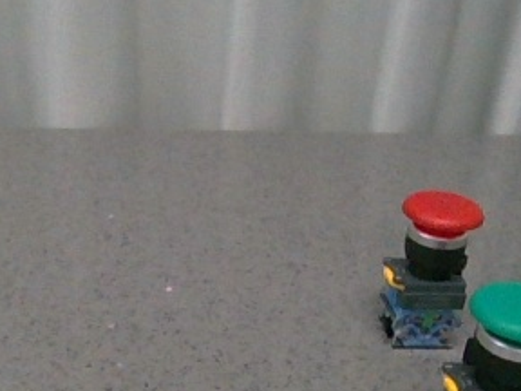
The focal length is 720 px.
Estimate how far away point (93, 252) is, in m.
0.467
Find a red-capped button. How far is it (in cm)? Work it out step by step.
Position in the image: (440, 212)
Edge pixels: (406, 214), (482, 214)
Apparent size = 482 − 406 = 76 px
Physical size ≈ 3.5 cm
Distance = focal length × physical size / apparent size = 720 × 3.5 / 76 = 33.2 cm
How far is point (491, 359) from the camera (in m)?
0.276
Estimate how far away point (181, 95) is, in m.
0.671
